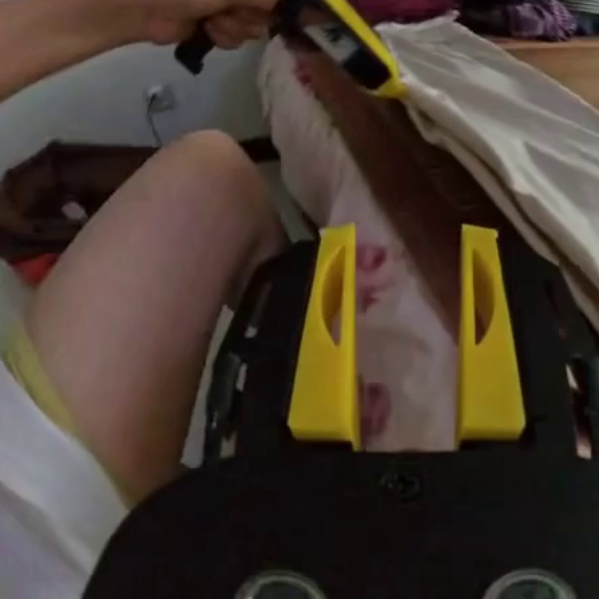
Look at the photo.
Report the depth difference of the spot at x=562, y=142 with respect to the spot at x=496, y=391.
335 millimetres

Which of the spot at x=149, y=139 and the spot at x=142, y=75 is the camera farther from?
The spot at x=149, y=139

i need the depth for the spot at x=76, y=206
1372 millimetres

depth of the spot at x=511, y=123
440 millimetres

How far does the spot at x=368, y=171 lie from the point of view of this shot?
451 millimetres

